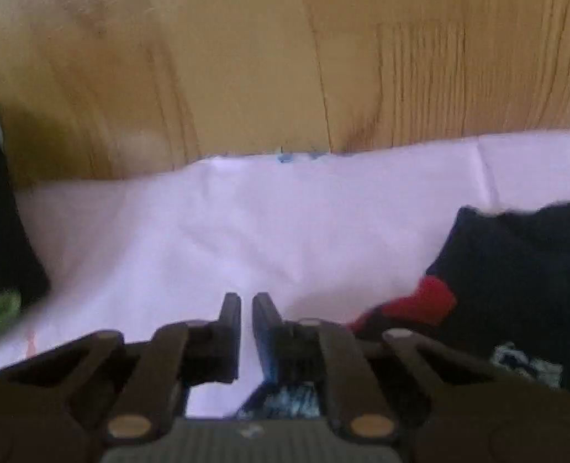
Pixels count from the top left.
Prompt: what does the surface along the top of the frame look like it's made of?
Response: It looks like wood, with a visible light brown grain.

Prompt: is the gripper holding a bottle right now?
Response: No, there's no bottle in the gripper.

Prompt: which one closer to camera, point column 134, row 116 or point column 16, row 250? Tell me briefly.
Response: It looks like point column 16, row 250 is nearer.

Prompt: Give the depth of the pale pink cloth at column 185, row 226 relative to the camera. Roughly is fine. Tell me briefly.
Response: Depth: 9 inches.

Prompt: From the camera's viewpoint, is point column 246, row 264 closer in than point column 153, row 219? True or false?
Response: true

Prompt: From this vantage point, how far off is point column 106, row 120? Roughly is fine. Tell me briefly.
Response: The depth is 10 inches.

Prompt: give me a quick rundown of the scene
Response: The view looks past a black two-finger gripper at a pale pinkish-white cloth, with a wood-grain surface behind it. On the right there's a dark piece of fabric with a red patch and some light markings. Another dark item with a bit of green is partly visible at the left edge.

